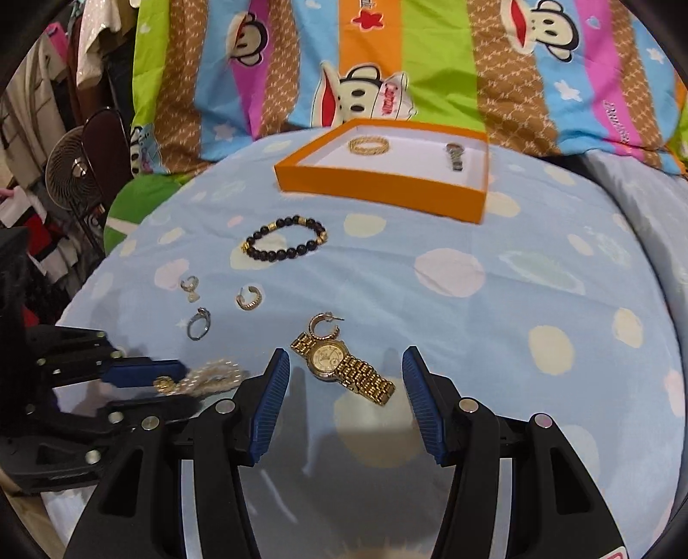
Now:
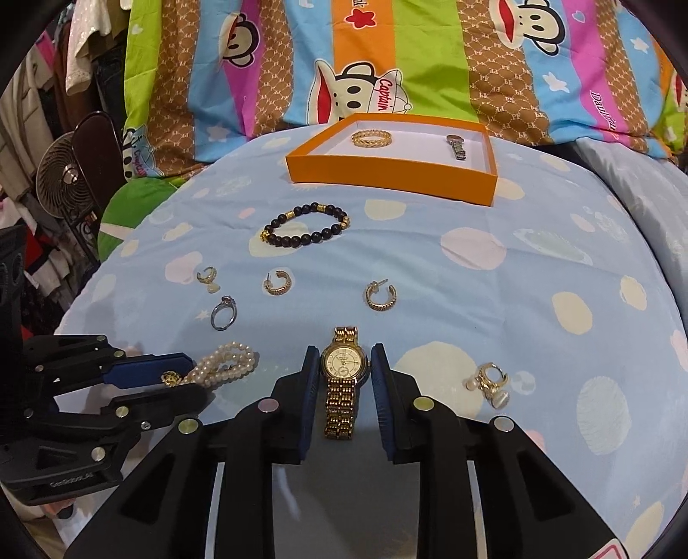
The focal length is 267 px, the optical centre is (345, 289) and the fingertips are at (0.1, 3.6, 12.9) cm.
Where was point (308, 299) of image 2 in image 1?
[274, 317]
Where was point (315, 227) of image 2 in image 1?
[293, 241]
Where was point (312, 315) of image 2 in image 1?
[276, 332]
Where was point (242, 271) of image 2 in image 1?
[220, 282]
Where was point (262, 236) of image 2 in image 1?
[243, 248]
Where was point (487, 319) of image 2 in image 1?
[448, 353]
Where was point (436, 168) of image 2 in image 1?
[422, 183]
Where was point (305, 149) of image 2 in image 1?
[295, 158]
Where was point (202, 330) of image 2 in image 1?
[180, 338]
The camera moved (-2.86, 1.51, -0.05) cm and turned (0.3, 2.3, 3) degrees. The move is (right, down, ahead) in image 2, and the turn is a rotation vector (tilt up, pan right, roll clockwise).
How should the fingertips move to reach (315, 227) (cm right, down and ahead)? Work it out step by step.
Match in image 1: (293, 241)
Lens distortion: small
Without the rotation = (293, 241) rotated by (-0.3, -2.3, -3) degrees = (279, 245)
Shift in x = 279 - 315 = -36 px
Pixels from centre = 279 - 345 = -66 px
Depth = (focal length * move right - pixels from centre * move ahead) / shift = (267 * (-2.86) - (-66) * (-0.05)) / (-36) = (-763.62 - 3.3) / (-36) = -766.92 / (-36) = 21.3 cm
Right of the camera ~ -2.5 cm
Down from the camera ~ -5.1 cm
From the fingertips = (right, down, depth) - fingertips = (-2.5, -5.1, 21.3) - (0.1, 3.6, 12.9) = (-2.6, -8.7, 8.4) cm
Between the fingers? no
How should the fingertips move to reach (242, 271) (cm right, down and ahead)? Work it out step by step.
Match in image 1: (220, 282)
Lens distortion: too large to triangulate
Depth by eye ~ 19.3 cm
Right of the camera ~ -7.9 cm
Down from the camera ~ -1.4 cm
From the fingertips = (right, down, depth) - fingertips = (-7.9, -1.4, 19.3) - (0.1, 3.6, 12.9) = (-8.0, -5.0, 6.4) cm
Between the fingers? no
